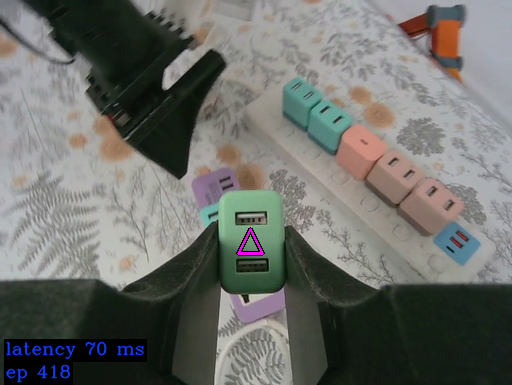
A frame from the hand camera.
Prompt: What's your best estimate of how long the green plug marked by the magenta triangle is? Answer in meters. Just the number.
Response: 0.039

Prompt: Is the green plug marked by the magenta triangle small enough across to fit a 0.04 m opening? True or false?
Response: true

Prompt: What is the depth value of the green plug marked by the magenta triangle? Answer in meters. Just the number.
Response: 0.120

